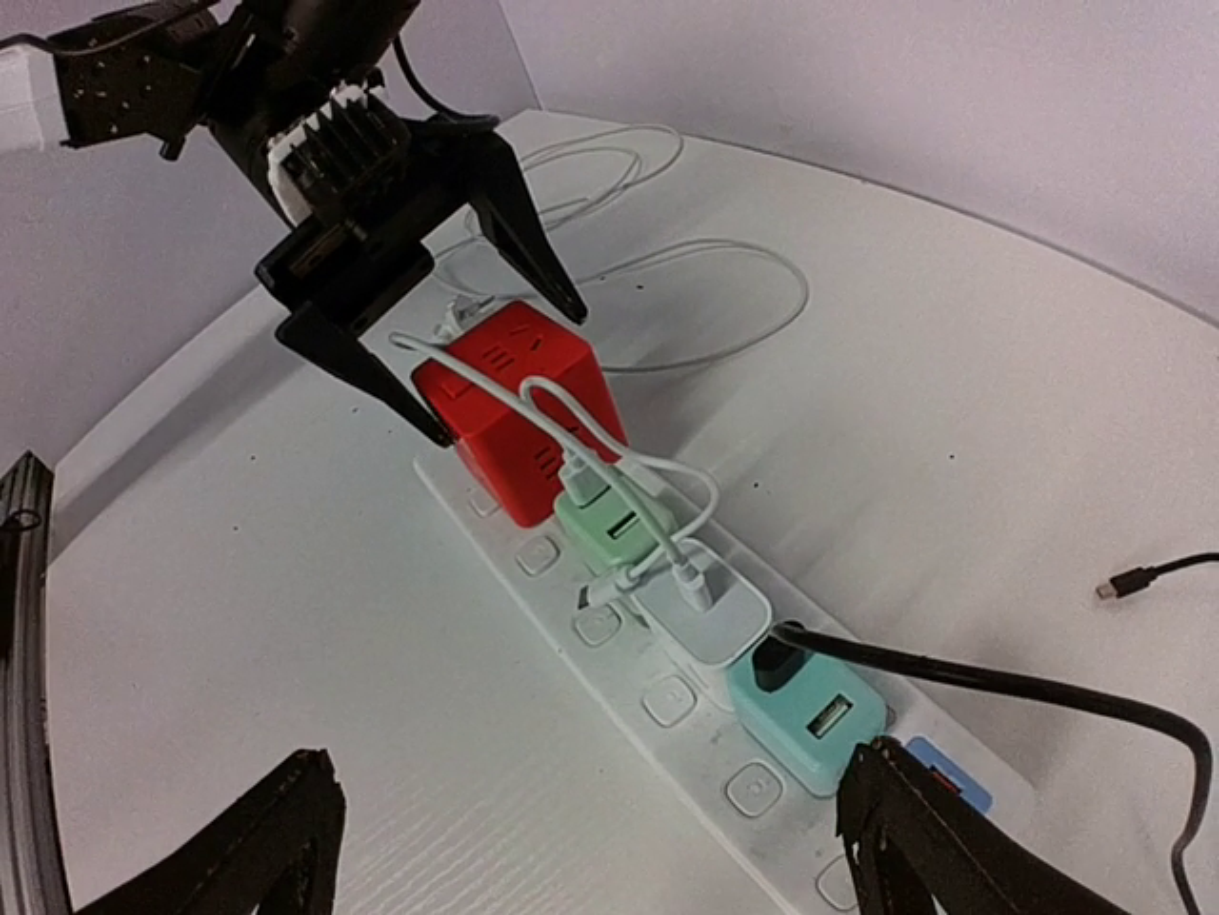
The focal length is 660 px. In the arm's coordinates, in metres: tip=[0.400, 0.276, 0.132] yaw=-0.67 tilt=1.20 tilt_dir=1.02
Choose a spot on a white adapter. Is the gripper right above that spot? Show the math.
White adapter: pixel (705, 639)
Spot straight below the gripper: (710, 864)
Gap right in the picture ~ 0.013 m
Gap up in the picture ~ 0.053 m
Picture right, in the arm's axes = (cos(yaw), sin(yaw)) = (cos(-0.67), sin(-0.67)) = (0.784, -0.621)
Picture up, in the arm's axes = (-sin(yaw), cos(yaw)) = (0.621, 0.784)
Move = gap right * picture right + gap up * picture up = 0.013 * (0.784, -0.621) + 0.053 * (0.621, 0.784) = (0.043, 0.033) m
Goal = tip + move = (0.400, 0.276) + (0.043, 0.033) = (0.443, 0.309) m
Distance to move = sqrt(0.043**2 + 0.033**2) = 0.054 m
Lined up (within 0.02 m)? 0.054 >= 0.02, so no
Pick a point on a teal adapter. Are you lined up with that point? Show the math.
Teal adapter: pixel (806, 706)
Spot straight below the gripper: (710, 864)
Gap right in the picture ~ 0.037 m
Gap up in the picture ~ 0.029 m
Picture right, in the arm's axes = (cos(yaw), sin(yaw)) = (cos(-0.67), sin(-0.67)) = (0.784, -0.621)
Picture up, in the arm's axes = (-sin(yaw), cos(yaw)) = (0.621, 0.784)
Move = gap right * picture right + gap up * picture up = 0.037 * (0.784, -0.621) + 0.029 * (0.621, 0.784) = (0.047, 0.000) m
Goal = tip + move = (0.400, 0.276) + (0.047, 0.000) = (0.447, 0.276) m
Distance to move = sqrt(0.047**2 + 0.000**2) = 0.047 m
Lined up (within 0.02 m)? 0.047 >= 0.02, so no
